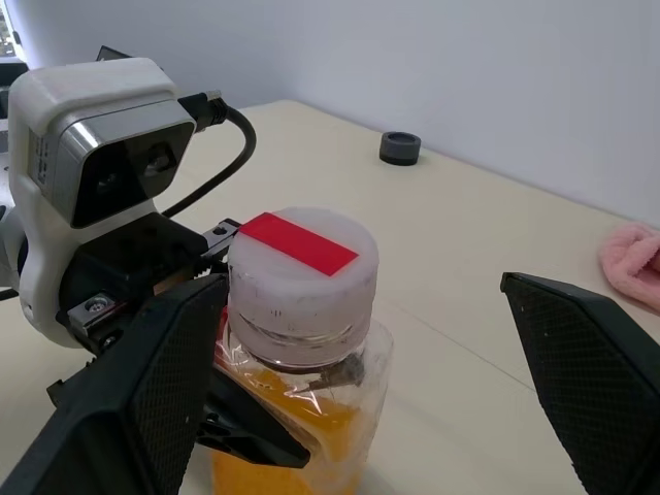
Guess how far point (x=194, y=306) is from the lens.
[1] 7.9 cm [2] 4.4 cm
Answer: [1]
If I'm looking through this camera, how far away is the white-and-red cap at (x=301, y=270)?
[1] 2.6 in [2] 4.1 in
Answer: [2]
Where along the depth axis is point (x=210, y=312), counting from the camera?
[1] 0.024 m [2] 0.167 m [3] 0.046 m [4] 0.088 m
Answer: [4]
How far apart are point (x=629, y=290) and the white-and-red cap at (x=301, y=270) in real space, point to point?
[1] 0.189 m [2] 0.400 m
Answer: [2]
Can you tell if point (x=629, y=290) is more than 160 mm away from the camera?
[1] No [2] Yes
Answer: [2]
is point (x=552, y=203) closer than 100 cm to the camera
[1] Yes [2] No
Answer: [1]
